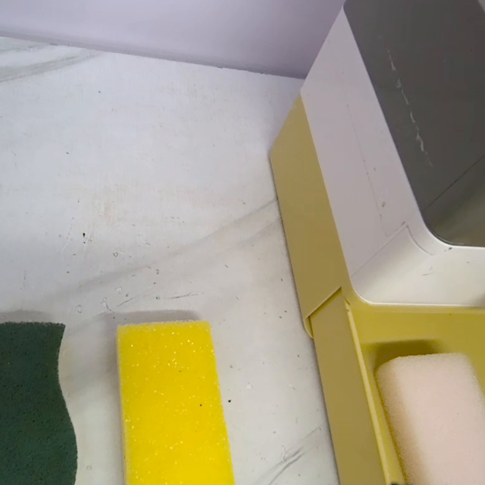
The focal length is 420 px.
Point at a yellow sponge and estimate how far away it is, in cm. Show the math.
Pixel: (176, 429)
Endpoints: (123, 421), (222, 414)
Size in the image = √((222 - 123)² + (421 - 414)²) = 99 px
Real size ≈ 6.7 cm
Distance from the camera = focal length · real size / size in the image = 420 · 6.7 / 99 = 28.4 cm
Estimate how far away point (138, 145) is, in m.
0.405
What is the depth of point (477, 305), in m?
0.299
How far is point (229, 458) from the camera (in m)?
0.276
